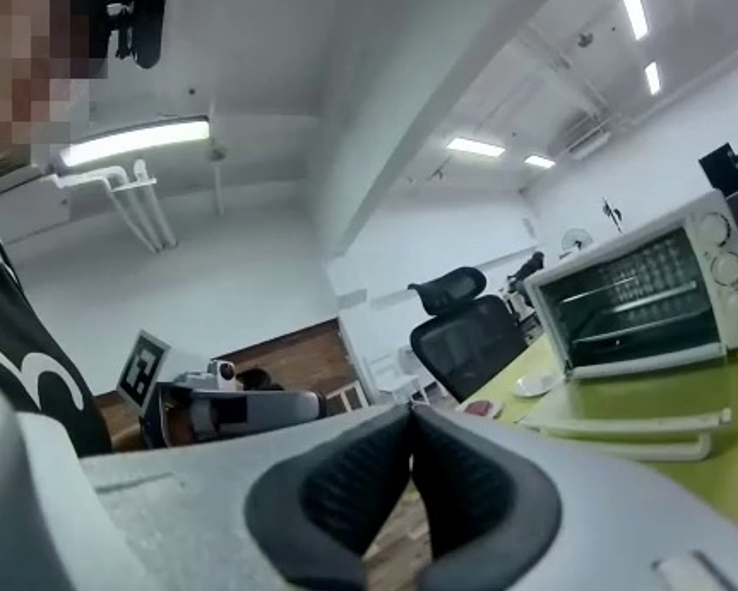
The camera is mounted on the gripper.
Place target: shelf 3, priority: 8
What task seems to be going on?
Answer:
Possibly using a toaster oven
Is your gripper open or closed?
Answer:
The gripper looks closed, with its fingertips meeting.
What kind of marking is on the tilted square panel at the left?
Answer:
A black and white square marker pattern
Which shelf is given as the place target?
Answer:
Shelf 3
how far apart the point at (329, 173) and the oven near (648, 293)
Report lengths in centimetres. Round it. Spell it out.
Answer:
Two hundred seventy-five centimetres
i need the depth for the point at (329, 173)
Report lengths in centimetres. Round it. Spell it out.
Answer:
Two hundred fifty-seven centimetres
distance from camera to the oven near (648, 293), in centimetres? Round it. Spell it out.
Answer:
Forty-two centimetres
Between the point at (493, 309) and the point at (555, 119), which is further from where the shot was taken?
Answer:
The point at (555, 119)
